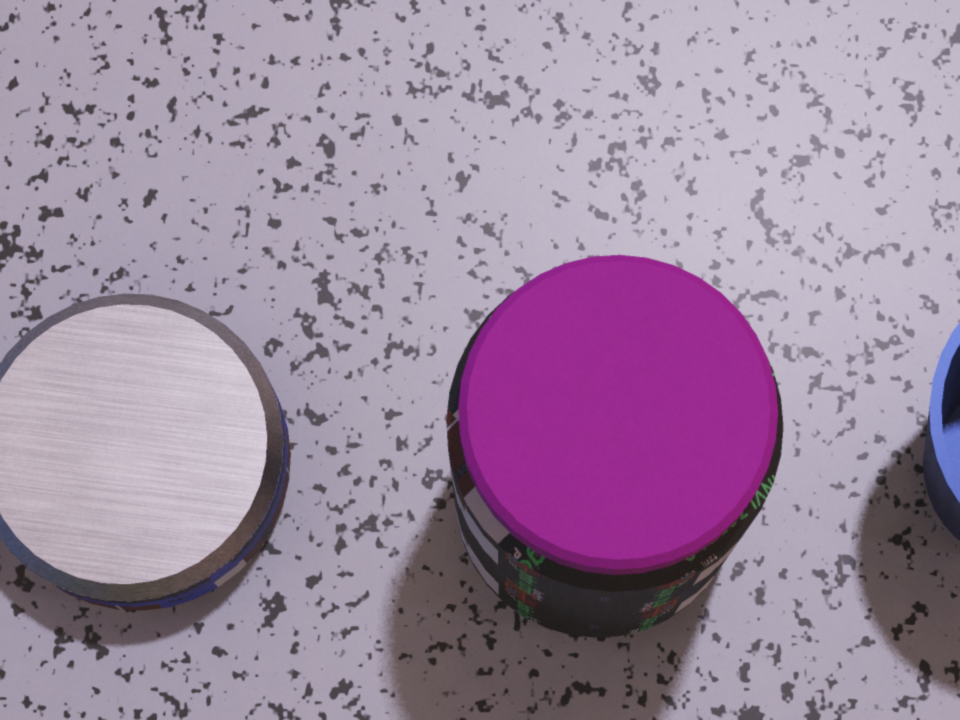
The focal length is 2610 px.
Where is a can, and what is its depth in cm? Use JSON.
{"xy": [138, 452], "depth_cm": 70.9}
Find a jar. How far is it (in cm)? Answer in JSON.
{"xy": [610, 443], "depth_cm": 59.7}
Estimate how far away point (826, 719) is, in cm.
72.8
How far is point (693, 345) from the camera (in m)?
0.601
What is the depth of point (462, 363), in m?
0.620
